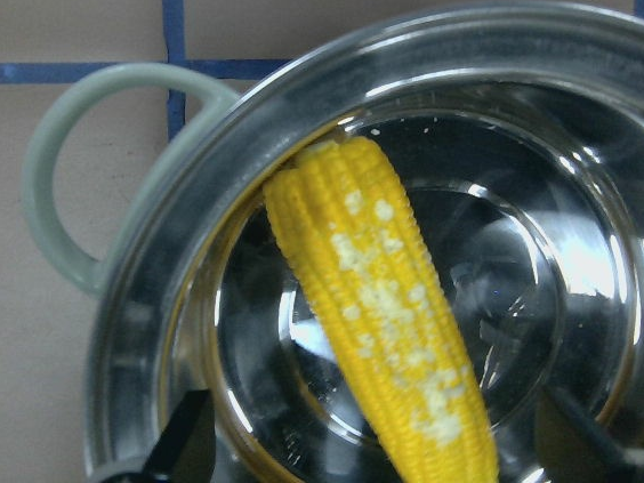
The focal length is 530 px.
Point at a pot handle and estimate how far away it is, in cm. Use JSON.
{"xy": [71, 260], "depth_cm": 14.8}
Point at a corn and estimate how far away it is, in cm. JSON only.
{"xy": [340, 214], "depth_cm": 18.0}
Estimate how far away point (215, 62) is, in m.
0.259
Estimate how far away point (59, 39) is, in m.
0.251
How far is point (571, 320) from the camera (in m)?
0.252
